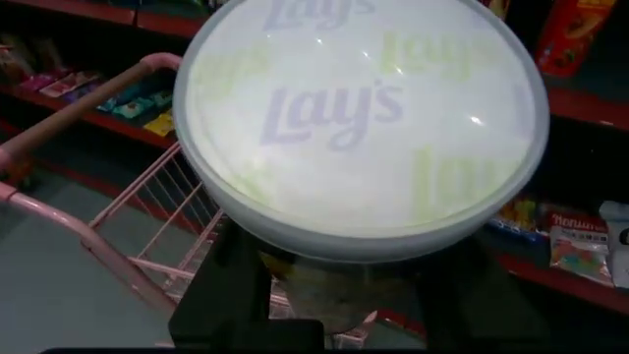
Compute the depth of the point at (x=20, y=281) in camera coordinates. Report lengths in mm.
Around 1279 mm.
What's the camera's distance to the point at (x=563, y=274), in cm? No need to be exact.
75 cm, roughly.
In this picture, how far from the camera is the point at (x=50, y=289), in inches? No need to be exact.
About 49 in from the camera.
